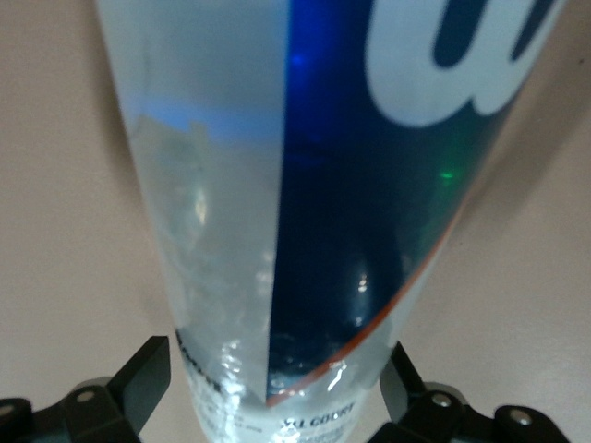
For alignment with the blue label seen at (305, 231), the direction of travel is right.
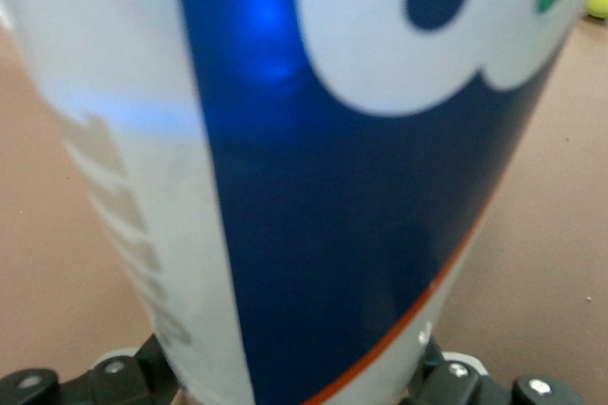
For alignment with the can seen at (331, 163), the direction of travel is right.
